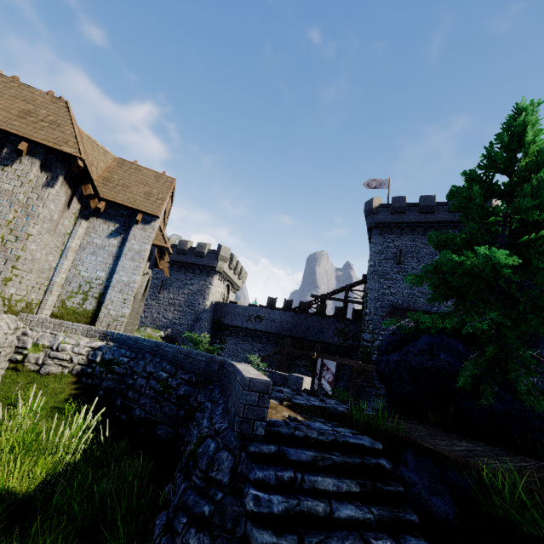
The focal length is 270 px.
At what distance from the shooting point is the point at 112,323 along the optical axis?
37.4ft

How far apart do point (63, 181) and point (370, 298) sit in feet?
81.6

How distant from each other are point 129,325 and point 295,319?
20.1 metres

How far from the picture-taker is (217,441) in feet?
12.9

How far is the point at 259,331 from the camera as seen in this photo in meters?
31.3

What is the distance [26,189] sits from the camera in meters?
8.63

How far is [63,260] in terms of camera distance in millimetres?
11075

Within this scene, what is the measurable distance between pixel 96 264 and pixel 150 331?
11348mm

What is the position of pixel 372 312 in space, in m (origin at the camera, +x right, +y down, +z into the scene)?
(9.66, 3.95, 26.26)

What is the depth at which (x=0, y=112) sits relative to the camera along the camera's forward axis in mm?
8882

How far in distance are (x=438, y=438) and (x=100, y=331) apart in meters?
10.5

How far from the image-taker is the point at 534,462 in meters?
4.99

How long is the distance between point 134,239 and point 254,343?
21.9m

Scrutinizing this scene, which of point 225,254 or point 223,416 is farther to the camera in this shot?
point 225,254

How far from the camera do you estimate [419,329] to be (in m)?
8.73

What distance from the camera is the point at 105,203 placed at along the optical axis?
1200cm

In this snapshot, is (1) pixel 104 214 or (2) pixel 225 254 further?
(2) pixel 225 254

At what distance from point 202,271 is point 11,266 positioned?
1003 inches

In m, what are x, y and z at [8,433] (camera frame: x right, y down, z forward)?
(-5.62, 3.44, 5.79)

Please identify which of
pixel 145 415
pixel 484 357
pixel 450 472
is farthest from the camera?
pixel 145 415

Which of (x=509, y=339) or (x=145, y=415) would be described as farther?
(x=145, y=415)

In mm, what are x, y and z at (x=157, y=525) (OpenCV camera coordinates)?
(-1518, 3372, 3620)

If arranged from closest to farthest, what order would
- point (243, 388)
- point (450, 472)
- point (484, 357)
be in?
point (243, 388) → point (450, 472) → point (484, 357)
